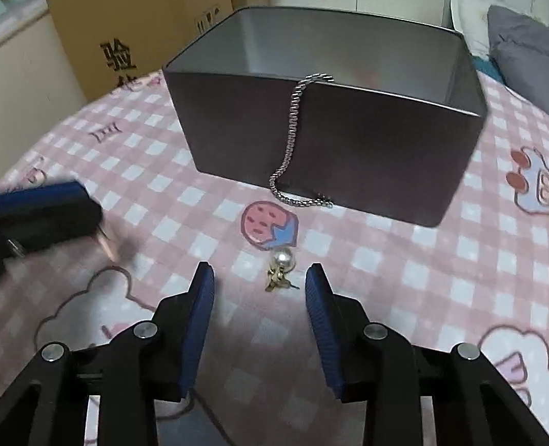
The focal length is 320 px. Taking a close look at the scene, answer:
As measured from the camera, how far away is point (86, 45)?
2.202 ft

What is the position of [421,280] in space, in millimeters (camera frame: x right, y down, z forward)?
(65, 27, 129)

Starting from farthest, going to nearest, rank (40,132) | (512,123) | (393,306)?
(40,132) > (512,123) > (393,306)

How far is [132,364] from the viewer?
0.065m

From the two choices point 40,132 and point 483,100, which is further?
point 40,132

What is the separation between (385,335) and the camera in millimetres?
79

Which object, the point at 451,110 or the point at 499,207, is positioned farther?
the point at 499,207

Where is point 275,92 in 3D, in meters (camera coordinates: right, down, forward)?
(0.001, -0.050, 0.115)

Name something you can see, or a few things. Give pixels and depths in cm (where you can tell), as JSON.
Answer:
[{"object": "round pink-checked tabletop", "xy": [515, 279], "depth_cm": 12.1}, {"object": "silver chain", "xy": [292, 136]}, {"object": "pearl-and-gold earring", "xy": [281, 266], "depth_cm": 13.8}, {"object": "dark rectangular metal box", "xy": [361, 146], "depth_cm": 12.2}]

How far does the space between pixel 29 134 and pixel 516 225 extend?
3.403 feet

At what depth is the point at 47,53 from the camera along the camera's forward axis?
2.137 feet

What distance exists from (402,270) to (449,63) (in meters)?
0.125

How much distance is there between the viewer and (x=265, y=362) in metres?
0.116

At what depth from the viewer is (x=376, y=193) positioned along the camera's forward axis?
0.460 feet

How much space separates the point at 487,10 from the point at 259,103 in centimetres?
124.6

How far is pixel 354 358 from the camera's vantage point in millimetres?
74

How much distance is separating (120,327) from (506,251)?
0.189 meters

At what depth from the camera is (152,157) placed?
0.189 metres
